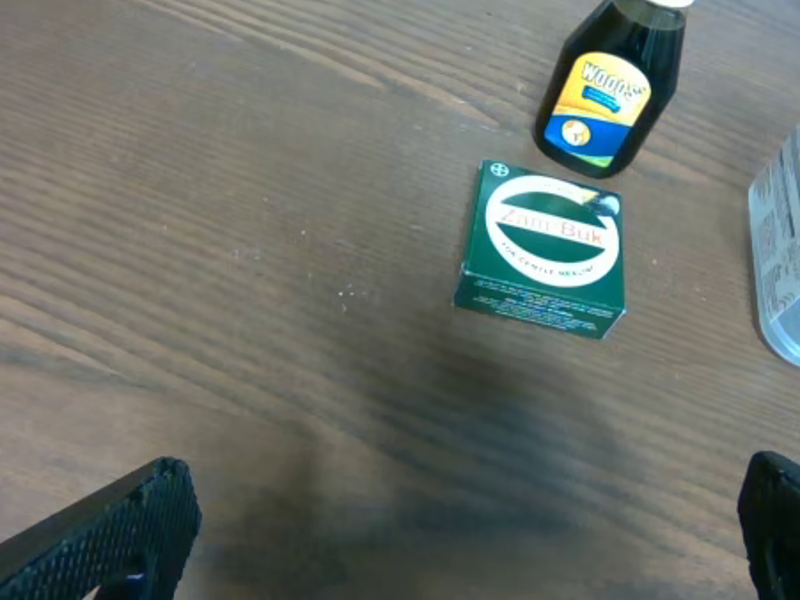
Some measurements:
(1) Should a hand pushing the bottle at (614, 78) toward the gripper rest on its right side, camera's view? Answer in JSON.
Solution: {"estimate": "yes"}
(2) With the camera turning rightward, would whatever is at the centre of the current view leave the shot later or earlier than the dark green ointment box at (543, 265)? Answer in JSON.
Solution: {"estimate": "earlier"}
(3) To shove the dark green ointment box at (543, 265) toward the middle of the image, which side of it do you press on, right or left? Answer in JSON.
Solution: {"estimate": "right"}
